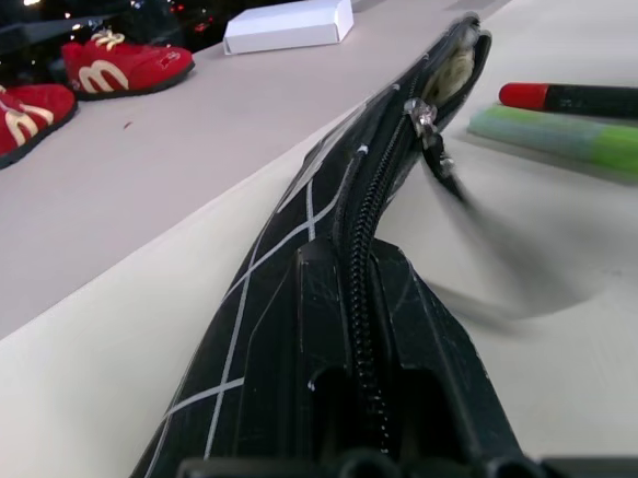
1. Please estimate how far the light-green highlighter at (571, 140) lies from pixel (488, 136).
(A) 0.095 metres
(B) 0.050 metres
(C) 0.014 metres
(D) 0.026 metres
(B)
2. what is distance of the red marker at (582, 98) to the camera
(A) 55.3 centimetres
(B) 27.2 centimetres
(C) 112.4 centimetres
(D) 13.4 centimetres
(B)
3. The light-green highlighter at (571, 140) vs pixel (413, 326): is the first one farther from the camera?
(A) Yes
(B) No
(A)
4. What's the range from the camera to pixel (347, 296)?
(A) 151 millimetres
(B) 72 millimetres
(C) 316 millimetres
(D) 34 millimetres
(B)
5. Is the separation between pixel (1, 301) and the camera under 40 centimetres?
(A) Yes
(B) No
(A)
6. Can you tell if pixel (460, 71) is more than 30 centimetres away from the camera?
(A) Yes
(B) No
(B)
